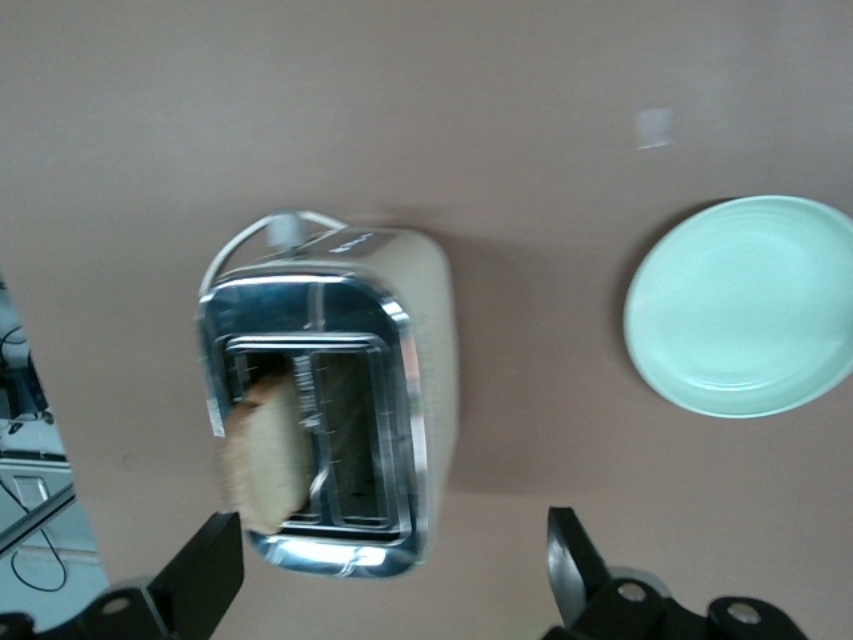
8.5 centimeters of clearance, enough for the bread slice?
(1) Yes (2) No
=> (1)
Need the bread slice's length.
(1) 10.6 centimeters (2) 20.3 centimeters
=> (1)
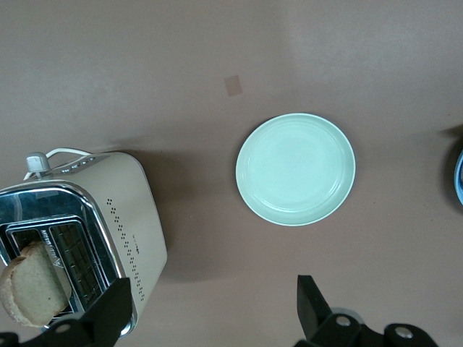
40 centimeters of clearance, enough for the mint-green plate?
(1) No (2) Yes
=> (2)
